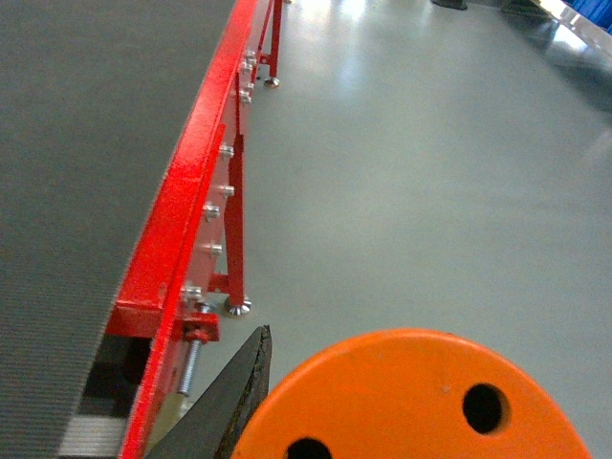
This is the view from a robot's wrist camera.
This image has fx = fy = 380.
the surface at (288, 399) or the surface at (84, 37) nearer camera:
The surface at (288, 399)
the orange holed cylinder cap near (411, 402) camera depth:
61 millimeters
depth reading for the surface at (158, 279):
259 millimeters
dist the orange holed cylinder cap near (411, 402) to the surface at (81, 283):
258 millimeters
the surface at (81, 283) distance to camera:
255 millimeters
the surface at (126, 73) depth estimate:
441 millimeters
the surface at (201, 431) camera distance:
67 millimeters
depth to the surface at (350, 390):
63 millimeters
